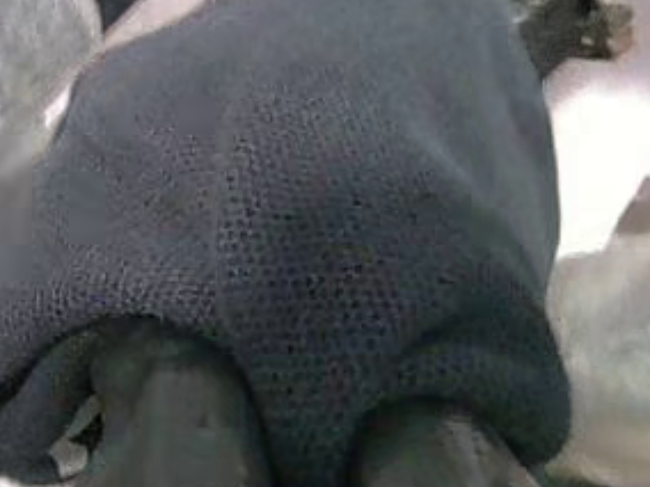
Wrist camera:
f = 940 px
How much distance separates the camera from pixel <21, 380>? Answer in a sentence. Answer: Pixel <21, 380> appears at a camera distance of 8.8 centimetres.
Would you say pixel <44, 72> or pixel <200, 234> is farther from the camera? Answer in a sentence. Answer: Of pixel <44, 72> and pixel <200, 234>, the one farther from the camera is pixel <44, 72>.
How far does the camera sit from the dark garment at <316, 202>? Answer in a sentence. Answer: The camera sees the dark garment at <316, 202> at a depth of 8.2 centimetres.
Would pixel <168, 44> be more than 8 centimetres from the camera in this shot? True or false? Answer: True
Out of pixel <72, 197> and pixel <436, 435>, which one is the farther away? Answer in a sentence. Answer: For pixel <72, 197> versus pixel <436, 435>, the deeper object is pixel <72, 197>.
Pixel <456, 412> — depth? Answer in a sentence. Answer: In this image, the depth of pixel <456, 412> is roughly 7.5 centimetres.
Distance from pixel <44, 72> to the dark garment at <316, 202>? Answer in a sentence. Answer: Pixel <44, 72> lies at a distance from the dark garment at <316, 202> of about 16.1 centimetres.
